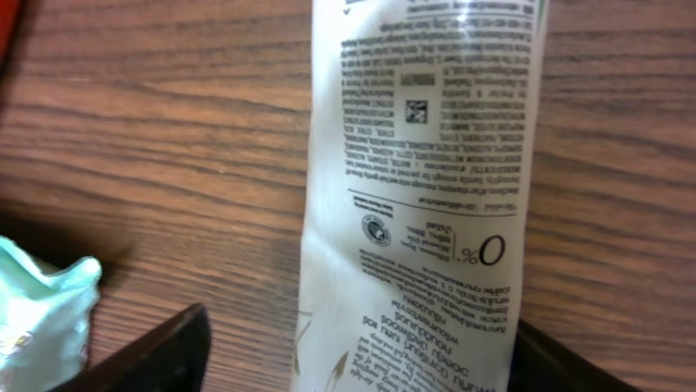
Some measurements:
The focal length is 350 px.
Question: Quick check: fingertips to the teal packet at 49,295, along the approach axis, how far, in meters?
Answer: 0.025 meters

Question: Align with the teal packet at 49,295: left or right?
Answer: left

